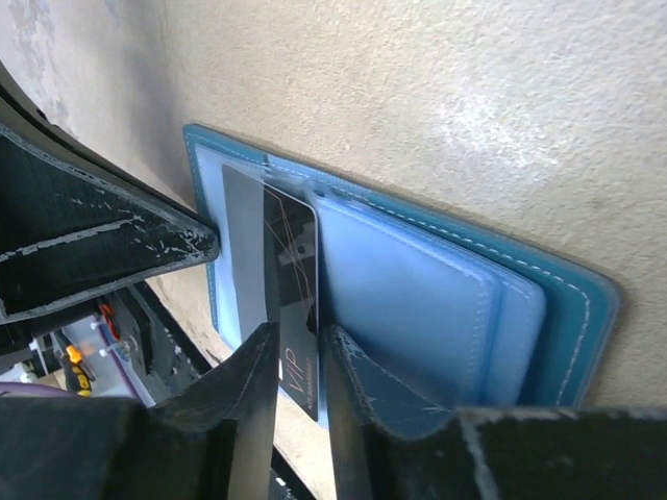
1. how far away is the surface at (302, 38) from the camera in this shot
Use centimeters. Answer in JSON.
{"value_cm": 11.9}
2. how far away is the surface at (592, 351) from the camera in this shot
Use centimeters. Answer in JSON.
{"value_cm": 8.8}
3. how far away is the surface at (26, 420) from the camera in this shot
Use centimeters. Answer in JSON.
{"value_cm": 3.1}
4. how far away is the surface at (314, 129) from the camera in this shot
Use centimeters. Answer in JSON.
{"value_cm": 12.8}
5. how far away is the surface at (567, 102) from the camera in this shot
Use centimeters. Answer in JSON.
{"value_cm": 8.0}
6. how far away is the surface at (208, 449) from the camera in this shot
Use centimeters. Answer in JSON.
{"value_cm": 4.3}
